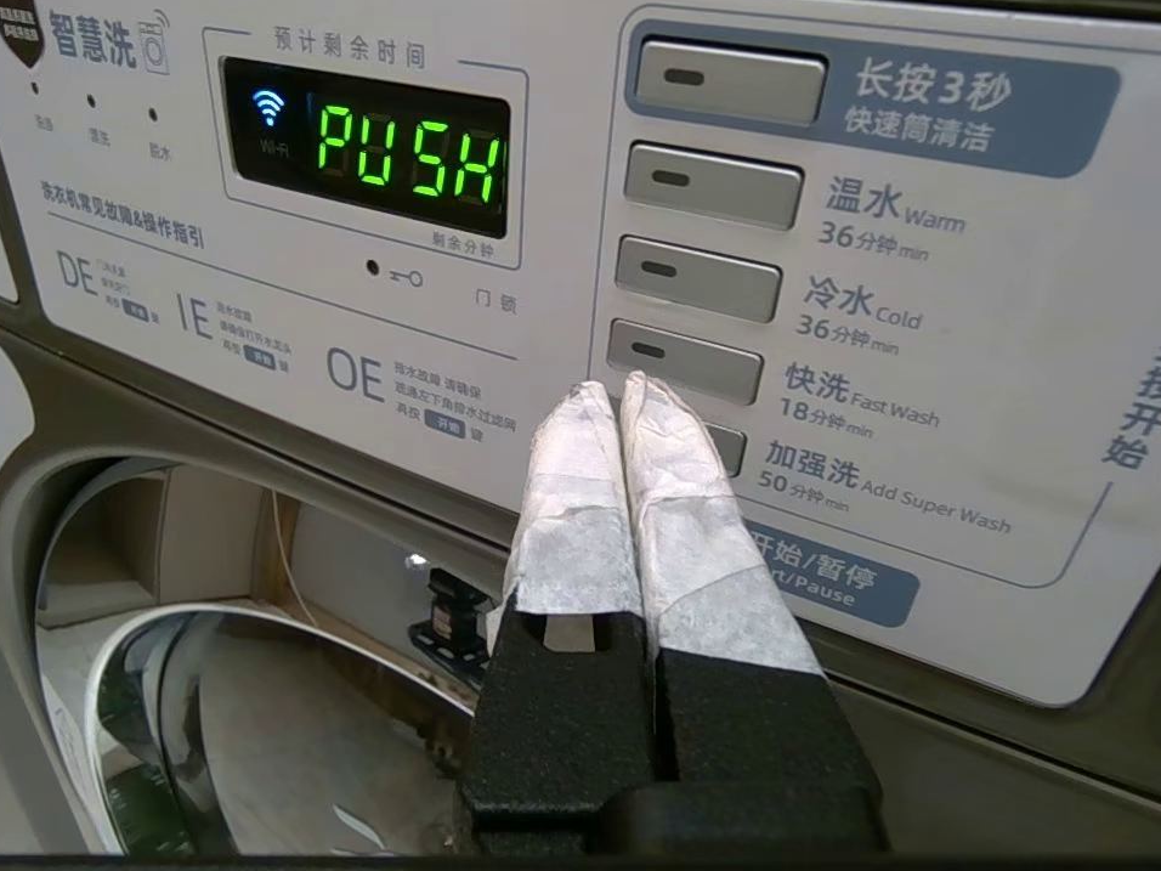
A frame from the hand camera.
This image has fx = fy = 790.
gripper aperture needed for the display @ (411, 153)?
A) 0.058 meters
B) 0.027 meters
B) 0.027 meters
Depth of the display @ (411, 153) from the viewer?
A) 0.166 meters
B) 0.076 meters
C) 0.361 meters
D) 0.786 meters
A) 0.166 meters
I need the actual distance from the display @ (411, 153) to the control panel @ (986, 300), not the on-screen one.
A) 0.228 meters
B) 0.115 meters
B) 0.115 meters
